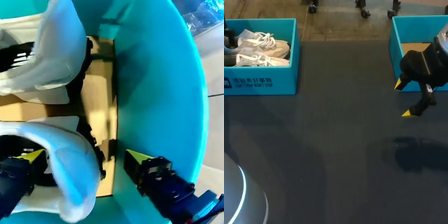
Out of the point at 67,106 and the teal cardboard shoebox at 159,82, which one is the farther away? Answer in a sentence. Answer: Between the point at 67,106 and the teal cardboard shoebox at 159,82, the object deeper in the scene is the point at 67,106.
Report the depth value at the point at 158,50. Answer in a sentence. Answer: In this image, the depth of the point at 158,50 is roughly 9 centimetres.
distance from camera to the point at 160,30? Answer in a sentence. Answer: Seen from the camera, the point at 160,30 lies at a depth of 8 centimetres.
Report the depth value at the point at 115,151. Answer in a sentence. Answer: The depth at the point at 115,151 is 18 centimetres.
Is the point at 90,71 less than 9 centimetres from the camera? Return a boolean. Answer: False
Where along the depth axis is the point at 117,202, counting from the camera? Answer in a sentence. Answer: The distance between the lens and the point at 117,202 is 15 centimetres.
